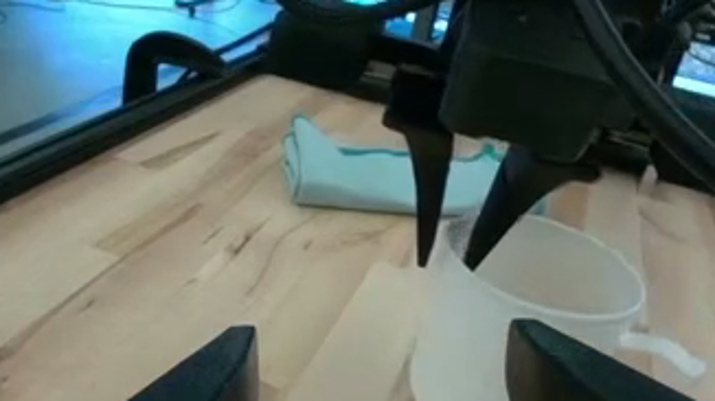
* **farther one between the point at (227, 226) and the point at (702, 204):** the point at (702, 204)
* **the point at (428, 209) z-depth:** 30.7 centimeters
* **the point at (479, 369) depth from viewpoint:** 30.2 centimeters
* **the point at (479, 369) / the point at (227, 226) distance:** 22.5 centimeters
* **range the point at (347, 362) to the point at (428, 209):** 10.7 centimeters
* **shallower of the point at (347, 362) and the point at (189, 71):** the point at (347, 362)
* **range to the point at (670, 167):** 72.1 centimeters
* **the point at (702, 204) to the point at (670, 167) straight line:** 5.3 centimeters
